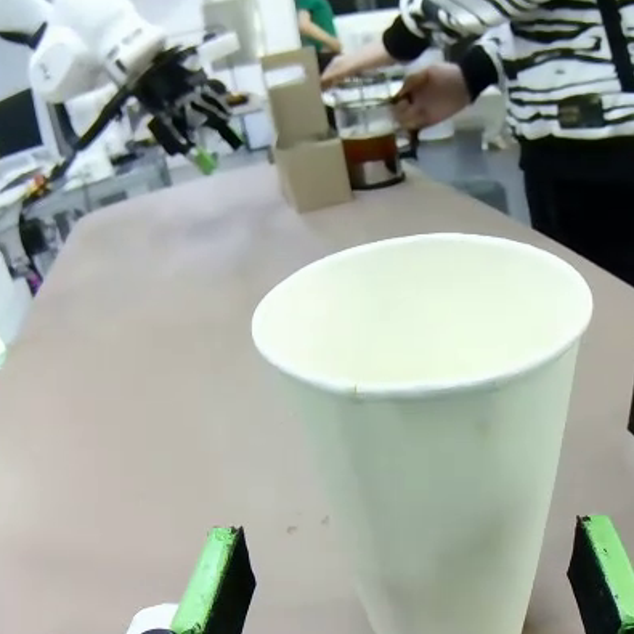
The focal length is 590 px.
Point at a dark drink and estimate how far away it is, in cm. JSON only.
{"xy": [371, 151], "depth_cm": 81.9}
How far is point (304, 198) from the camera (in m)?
0.781
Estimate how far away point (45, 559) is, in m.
0.304
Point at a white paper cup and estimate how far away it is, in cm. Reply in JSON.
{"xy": [440, 456], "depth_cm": 13.0}
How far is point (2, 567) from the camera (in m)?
0.299
